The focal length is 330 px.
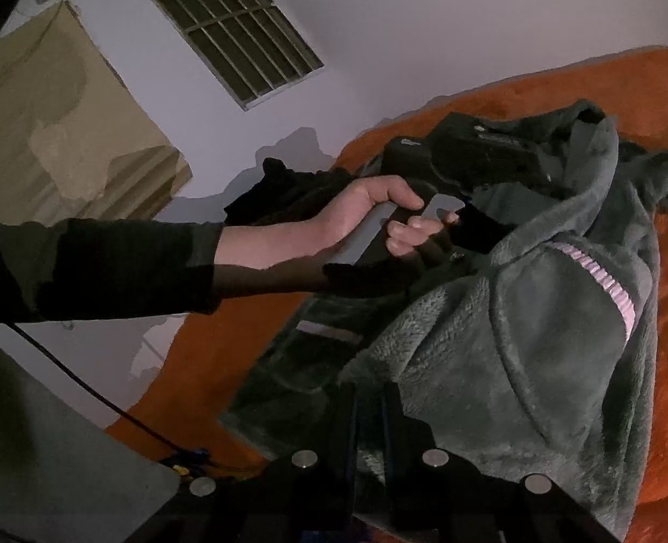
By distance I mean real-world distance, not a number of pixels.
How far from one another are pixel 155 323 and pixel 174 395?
11.64 inches

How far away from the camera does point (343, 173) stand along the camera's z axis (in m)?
0.889

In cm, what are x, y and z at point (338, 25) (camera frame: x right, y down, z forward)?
(-1.6, -114.6, 122.8)

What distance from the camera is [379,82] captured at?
4.505 ft

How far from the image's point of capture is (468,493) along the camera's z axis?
0.187 feet

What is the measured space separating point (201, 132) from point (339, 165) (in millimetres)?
542

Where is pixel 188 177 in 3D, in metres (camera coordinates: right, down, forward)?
(-0.466, -0.305, 0.960)

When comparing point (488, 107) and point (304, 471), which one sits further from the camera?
point (488, 107)

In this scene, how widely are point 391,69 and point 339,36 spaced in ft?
0.984

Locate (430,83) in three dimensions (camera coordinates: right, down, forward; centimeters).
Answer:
(39.3, -83.6, 123.9)

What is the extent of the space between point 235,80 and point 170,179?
1.746ft

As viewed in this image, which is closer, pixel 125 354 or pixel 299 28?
pixel 125 354

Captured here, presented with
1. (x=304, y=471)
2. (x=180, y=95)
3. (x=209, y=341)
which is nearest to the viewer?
(x=304, y=471)

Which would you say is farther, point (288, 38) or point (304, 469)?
point (288, 38)

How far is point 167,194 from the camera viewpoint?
2.958 feet

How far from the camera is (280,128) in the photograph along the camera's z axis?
49.29 inches

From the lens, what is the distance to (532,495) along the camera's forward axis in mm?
51

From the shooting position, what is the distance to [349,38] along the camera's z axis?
125.9 centimetres

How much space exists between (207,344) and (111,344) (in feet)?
1.146

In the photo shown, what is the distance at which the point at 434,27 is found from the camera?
3.360 ft

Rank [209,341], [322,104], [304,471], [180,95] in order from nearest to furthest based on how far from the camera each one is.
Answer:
[304,471], [209,341], [180,95], [322,104]

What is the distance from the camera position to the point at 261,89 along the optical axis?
1196 millimetres

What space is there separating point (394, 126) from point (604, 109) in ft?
2.667
